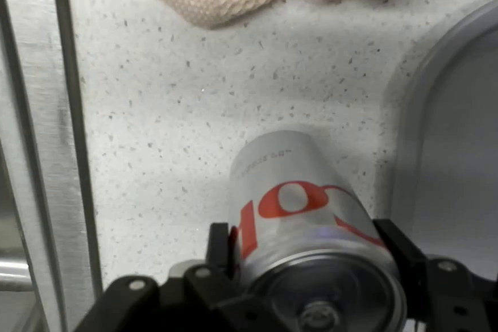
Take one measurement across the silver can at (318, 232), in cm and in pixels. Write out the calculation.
Real size ≈ 4.9 cm
Opposite edges: (234, 240), (374, 228)
Size in the image = sqrt((374 - 234)^2 + (240 - 228)^2) = 141 px
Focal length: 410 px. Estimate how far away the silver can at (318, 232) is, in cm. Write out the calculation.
Distance = focal length * real size / size in the image = 410 * 4.9 / 141 = 14.2 cm
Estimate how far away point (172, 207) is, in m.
0.274
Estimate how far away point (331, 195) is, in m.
0.153
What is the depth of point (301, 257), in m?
0.129
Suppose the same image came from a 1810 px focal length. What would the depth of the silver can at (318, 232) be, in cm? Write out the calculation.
Distance = focal length * real size / size in the image = 1810 * 4.9 / 141 = 62.9 cm
